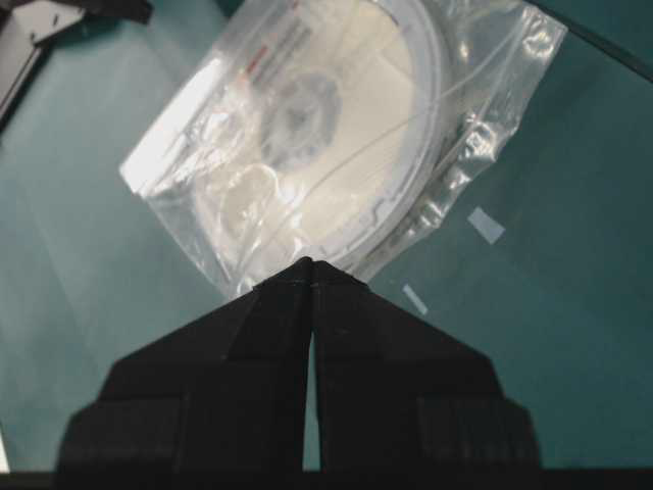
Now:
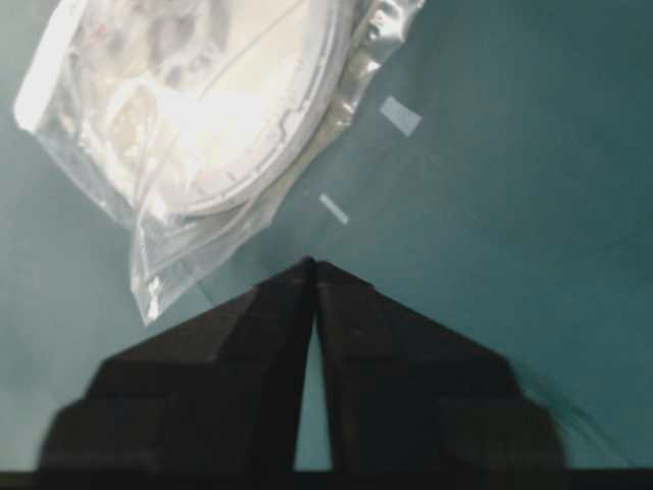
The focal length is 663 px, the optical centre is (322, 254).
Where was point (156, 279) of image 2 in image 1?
hidden
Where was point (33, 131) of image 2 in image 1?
[143, 196]
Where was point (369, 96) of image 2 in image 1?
[459, 205]
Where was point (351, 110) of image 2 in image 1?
[441, 215]
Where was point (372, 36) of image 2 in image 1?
[467, 154]
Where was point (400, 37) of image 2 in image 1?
[492, 157]
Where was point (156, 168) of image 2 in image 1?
[255, 240]
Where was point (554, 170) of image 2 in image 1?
[622, 293]
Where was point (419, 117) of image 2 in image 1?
[503, 228]
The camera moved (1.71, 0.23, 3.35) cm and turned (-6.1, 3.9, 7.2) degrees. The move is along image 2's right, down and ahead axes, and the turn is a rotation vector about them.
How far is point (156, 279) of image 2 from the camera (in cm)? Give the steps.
Same point in image 1: hidden, so can't triangulate
Depth ≈ 33.2 cm
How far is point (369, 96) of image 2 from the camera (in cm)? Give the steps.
Same point in image 1: (459, 205)
Lens distortion: small
Corrected for the turn = (459, 205) rotated by (6.1, -3.9, -7.2) degrees = (403, 120)
Shift in x = 403 - 369 = 34 px
Pixels from centre = 403 - 322 = 81 px
Depth = (focal length × move right - pixels from centre × move ahead) / shift = (663 × 1.71 - 81 × 3.35) / 34 = (1133.73 - 271.35) / 34 = 862.38 / 34 = 25.4 cm
